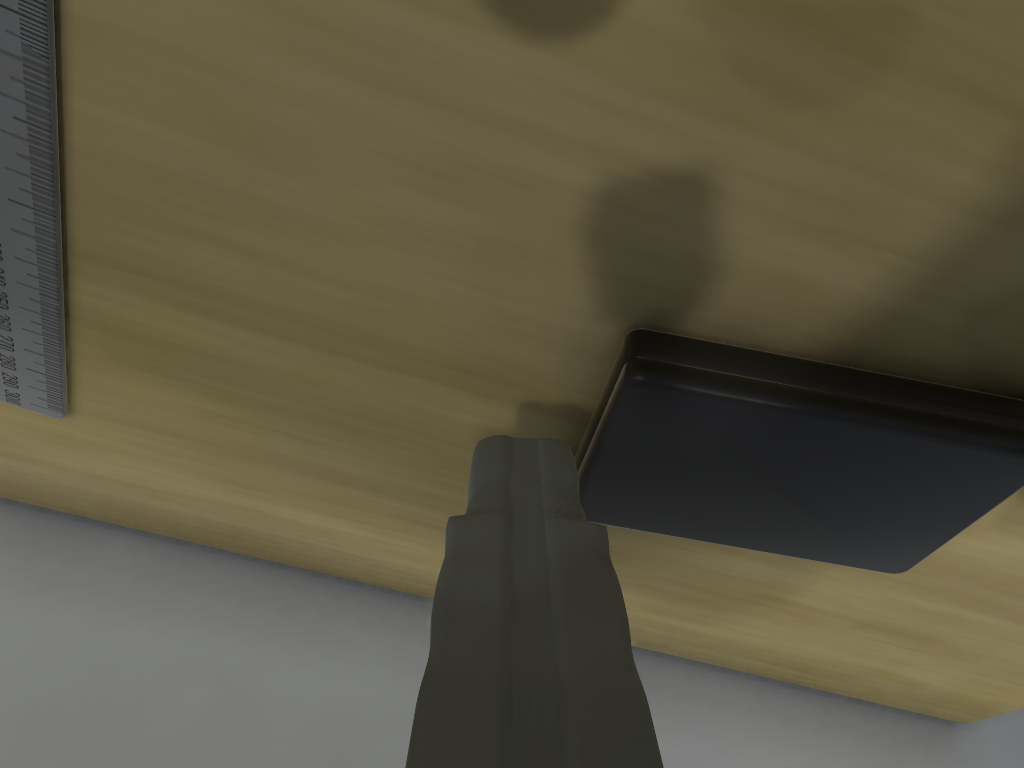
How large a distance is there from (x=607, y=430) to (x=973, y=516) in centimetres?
10.6

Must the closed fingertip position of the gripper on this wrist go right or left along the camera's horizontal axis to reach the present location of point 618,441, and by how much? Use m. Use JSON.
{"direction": "right", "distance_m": 0.026}

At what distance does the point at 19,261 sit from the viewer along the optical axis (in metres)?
0.186

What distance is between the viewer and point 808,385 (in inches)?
7.12

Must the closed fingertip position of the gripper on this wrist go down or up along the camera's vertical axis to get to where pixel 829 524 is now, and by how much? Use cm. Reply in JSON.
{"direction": "down", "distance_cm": 2.1}

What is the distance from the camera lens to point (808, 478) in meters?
0.198

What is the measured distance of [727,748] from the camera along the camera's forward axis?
34.1 centimetres

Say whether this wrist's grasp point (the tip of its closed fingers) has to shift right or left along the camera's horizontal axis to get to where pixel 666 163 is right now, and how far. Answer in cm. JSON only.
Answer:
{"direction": "right", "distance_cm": 2.9}

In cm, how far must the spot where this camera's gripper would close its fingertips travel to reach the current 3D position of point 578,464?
5.6

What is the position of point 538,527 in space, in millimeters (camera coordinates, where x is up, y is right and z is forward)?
(-24, 5, 127)

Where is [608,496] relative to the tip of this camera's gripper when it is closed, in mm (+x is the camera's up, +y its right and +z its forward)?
(-13, 26, 49)

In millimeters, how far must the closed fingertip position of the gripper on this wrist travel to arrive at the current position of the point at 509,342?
41

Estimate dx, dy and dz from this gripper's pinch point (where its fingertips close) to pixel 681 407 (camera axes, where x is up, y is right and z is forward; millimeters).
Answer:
(14, 39, 13)

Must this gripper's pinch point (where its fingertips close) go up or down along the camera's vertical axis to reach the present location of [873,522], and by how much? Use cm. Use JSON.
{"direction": "down", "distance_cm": 2.0}

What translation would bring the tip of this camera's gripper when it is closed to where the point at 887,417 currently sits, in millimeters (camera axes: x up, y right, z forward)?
(12, 88, 11)

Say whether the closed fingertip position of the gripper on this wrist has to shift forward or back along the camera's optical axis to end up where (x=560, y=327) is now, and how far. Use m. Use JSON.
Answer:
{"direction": "forward", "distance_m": 0.022}

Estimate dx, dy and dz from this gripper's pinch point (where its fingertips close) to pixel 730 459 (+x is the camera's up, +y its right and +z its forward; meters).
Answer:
(0.000, 0.055, 0.028)

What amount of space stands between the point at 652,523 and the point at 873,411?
7.3 cm

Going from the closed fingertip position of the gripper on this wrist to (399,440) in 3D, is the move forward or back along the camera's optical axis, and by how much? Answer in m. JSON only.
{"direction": "forward", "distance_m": 0.069}

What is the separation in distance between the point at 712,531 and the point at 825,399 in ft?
0.209
